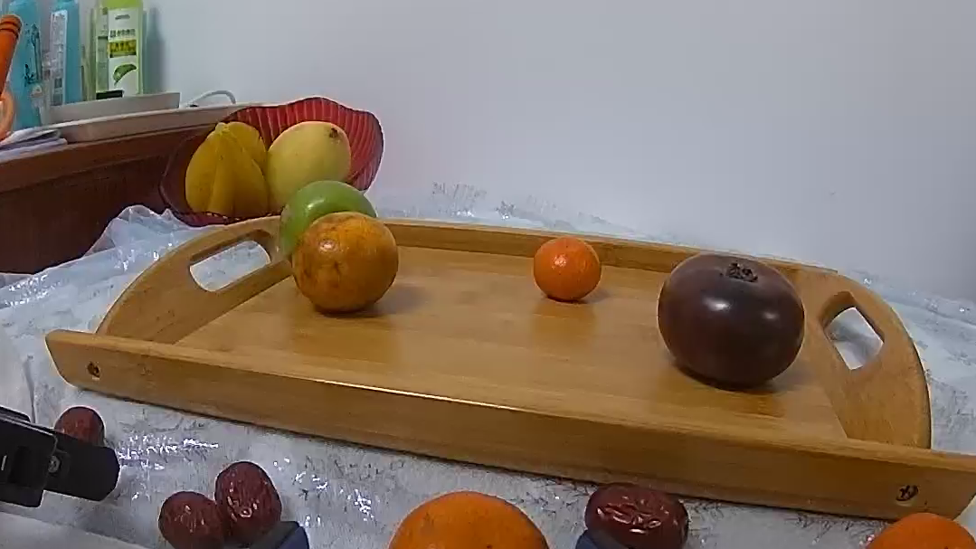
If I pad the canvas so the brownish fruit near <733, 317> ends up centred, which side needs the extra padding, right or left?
right
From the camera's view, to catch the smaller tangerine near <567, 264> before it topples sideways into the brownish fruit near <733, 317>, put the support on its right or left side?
right
